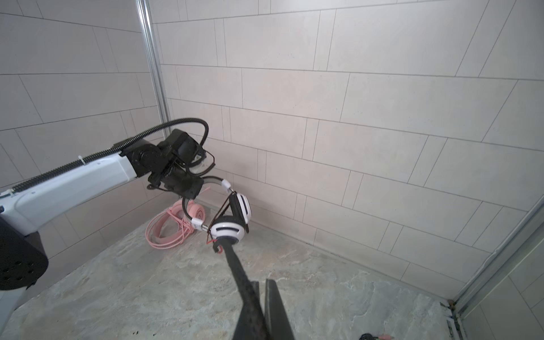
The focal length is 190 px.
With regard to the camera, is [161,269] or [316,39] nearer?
[316,39]

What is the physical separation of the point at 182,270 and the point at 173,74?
2.297 ft

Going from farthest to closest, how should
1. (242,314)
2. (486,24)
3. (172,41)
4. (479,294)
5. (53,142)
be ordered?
(172,41) → (53,142) → (479,294) → (486,24) → (242,314)

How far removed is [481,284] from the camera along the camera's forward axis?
1.749 ft

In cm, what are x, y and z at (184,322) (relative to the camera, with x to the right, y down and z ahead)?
(-21.6, 36.3, 53.2)

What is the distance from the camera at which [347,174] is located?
1.996 ft

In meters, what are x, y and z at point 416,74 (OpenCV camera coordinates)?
(0.351, -0.232, 0.434)

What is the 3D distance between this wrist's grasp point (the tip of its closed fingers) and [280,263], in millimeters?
646

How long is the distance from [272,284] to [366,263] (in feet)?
2.523

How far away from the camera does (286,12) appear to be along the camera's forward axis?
1.639 feet

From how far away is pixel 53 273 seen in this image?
2.136 ft

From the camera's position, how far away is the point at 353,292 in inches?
24.27

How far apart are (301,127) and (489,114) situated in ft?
1.362

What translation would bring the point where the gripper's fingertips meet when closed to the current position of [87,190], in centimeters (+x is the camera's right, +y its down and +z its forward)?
(-30.4, -4.0, 24.0)

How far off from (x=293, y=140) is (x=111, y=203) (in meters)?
0.753

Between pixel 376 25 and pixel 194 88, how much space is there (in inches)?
24.07

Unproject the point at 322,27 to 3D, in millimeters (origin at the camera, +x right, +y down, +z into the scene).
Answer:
(150, -364, 477)

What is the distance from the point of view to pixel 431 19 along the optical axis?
1.279ft

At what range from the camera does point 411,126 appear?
0.480m

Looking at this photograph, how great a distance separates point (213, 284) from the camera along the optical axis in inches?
24.70

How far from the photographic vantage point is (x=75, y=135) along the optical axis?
63.1 centimetres

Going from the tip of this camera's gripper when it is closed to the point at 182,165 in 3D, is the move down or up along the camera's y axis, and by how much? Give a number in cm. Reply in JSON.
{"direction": "up", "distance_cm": 9.4}

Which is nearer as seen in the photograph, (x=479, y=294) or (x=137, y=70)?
(x=479, y=294)

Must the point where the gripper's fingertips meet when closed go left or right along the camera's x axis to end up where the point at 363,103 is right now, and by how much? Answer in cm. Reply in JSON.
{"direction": "right", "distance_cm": 27.1}

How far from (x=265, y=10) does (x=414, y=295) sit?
919mm

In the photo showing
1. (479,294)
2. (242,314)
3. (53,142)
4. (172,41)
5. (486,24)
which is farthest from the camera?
(172,41)
